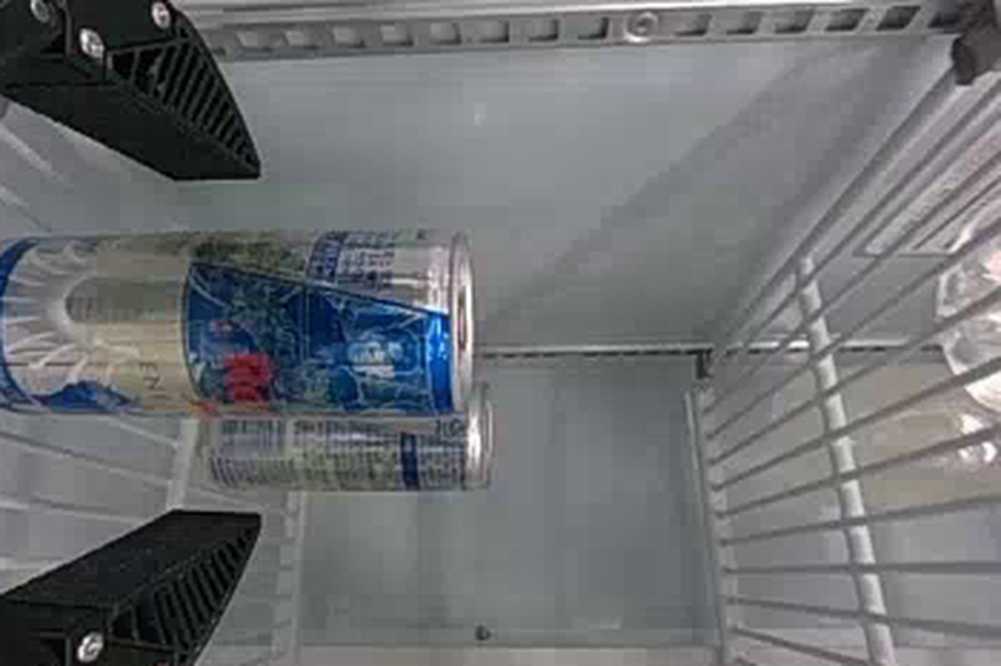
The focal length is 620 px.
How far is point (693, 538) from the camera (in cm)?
42.7
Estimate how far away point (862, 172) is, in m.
0.229
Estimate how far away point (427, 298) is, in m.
0.159
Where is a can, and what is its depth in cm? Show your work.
Position in the image: (207, 324)
Edges: (221, 235), (221, 413)
Size in the image = 413 − 235 = 178 px
Actual size ≈ 4.8 cm
Depth = focal length × actual size / size in the image = 620 × 4.8 / 178 = 16.7 cm
